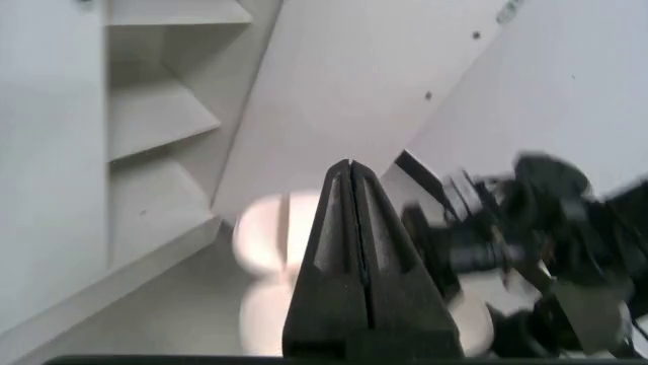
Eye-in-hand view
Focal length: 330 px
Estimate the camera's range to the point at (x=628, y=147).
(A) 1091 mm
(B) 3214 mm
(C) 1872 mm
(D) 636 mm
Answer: (A)
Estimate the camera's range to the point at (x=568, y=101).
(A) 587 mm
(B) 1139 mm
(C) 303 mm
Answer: (B)
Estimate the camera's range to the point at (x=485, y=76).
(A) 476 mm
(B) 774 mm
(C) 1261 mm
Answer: (C)
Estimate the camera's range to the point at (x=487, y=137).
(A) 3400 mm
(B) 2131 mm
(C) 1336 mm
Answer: (C)
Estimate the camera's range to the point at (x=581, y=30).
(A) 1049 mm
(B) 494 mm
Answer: (A)
